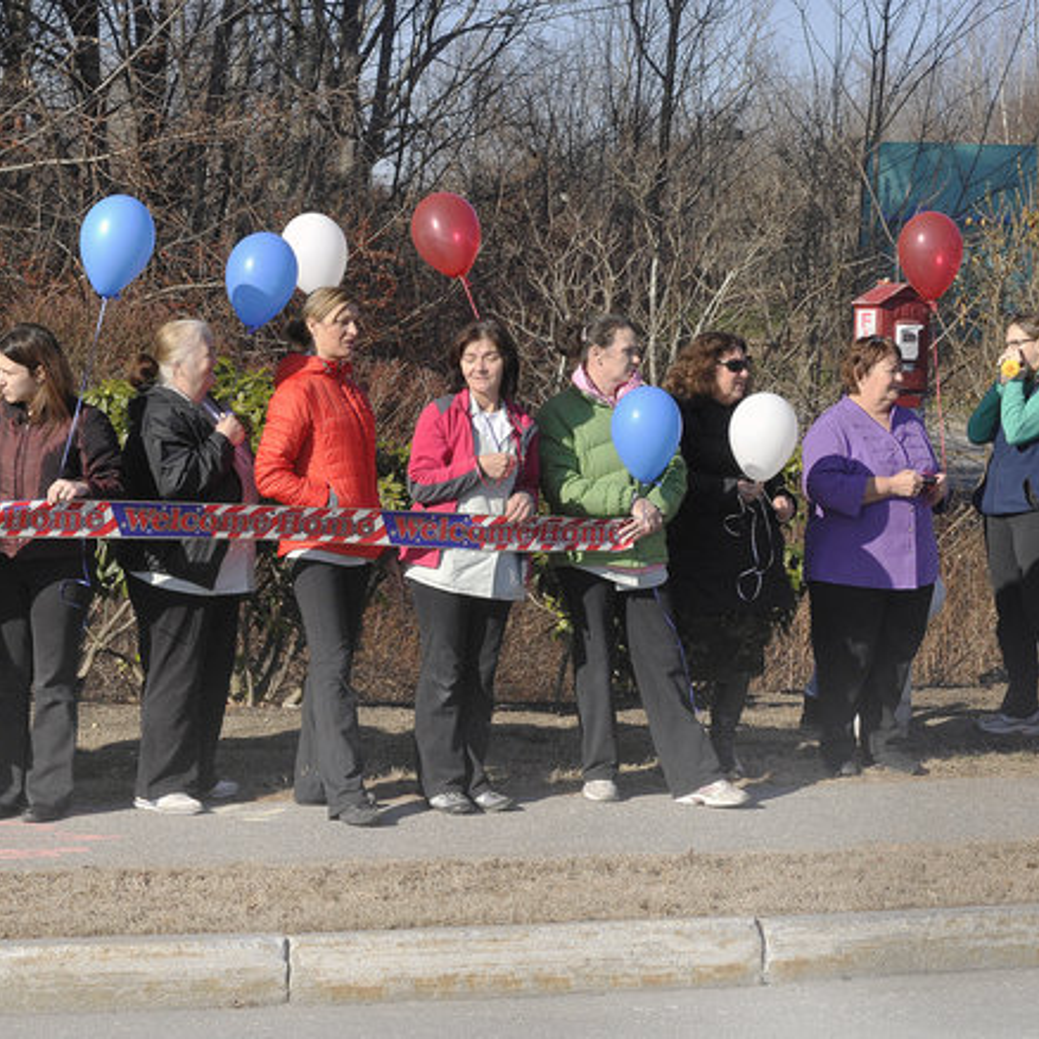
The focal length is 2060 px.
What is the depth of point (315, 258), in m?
8.938
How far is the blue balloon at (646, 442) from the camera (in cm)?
769.5
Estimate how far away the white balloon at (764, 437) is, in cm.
803.1
